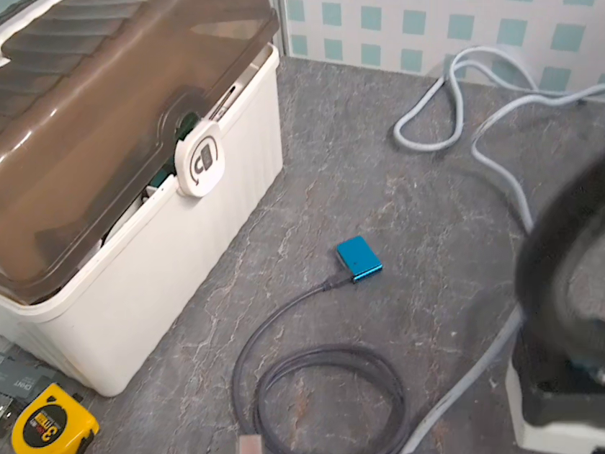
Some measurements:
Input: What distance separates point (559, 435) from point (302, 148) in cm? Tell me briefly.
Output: ~45.1 cm
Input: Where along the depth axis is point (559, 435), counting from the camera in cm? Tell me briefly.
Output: About 18.5 cm.
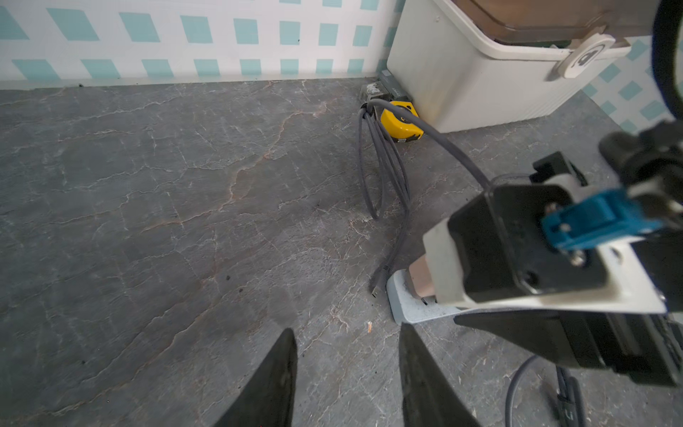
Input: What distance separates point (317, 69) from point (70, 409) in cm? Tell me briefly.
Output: ~44.7 cm
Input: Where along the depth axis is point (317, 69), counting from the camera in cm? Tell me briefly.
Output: About 40.9 cm.
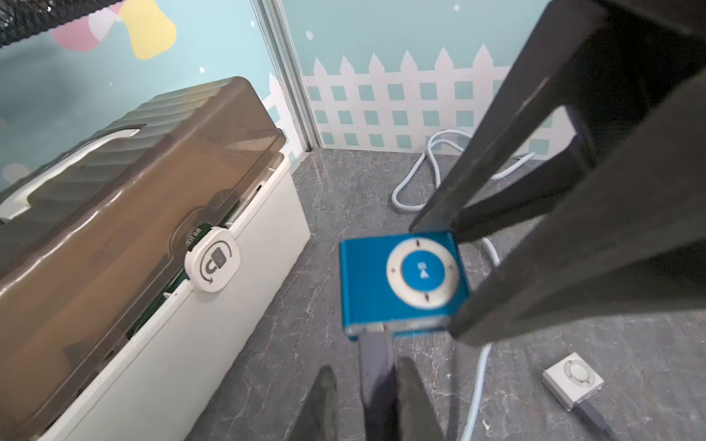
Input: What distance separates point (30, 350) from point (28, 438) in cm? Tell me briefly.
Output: ~5.3 cm
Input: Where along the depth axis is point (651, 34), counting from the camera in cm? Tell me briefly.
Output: About 6.5 cm.
